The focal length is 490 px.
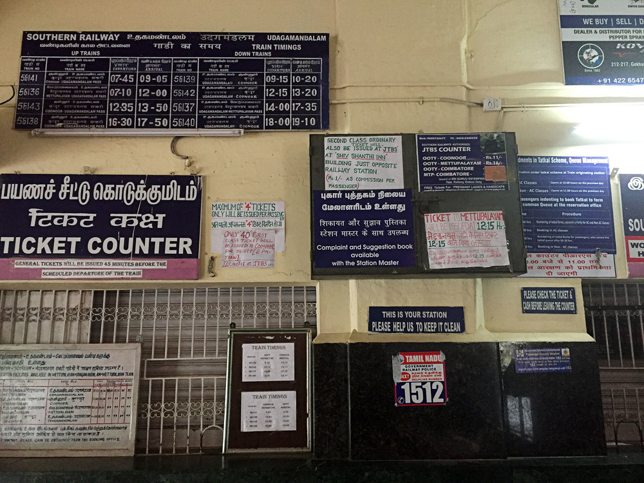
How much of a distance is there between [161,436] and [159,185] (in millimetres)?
1867

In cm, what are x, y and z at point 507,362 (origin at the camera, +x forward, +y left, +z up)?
(334, -128, -83)

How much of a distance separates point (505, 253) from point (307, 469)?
1920 millimetres

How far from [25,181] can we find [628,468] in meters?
4.57

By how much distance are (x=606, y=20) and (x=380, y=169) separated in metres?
2.31

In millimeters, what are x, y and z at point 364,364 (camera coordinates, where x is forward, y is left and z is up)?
(3297, -291, -834)

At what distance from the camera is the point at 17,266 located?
3.43m

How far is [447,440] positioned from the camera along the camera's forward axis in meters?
3.20

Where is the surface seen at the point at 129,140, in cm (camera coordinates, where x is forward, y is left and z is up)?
(370, 147, 77)

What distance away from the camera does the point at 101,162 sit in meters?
3.66

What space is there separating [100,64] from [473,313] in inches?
133

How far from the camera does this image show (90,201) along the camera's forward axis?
3.55m

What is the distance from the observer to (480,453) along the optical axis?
3.19 meters

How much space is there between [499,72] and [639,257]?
5.75 feet

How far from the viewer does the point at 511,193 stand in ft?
11.1

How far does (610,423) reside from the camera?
369 cm

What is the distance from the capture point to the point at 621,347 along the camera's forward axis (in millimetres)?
3854

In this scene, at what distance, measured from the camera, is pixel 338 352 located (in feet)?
11.0
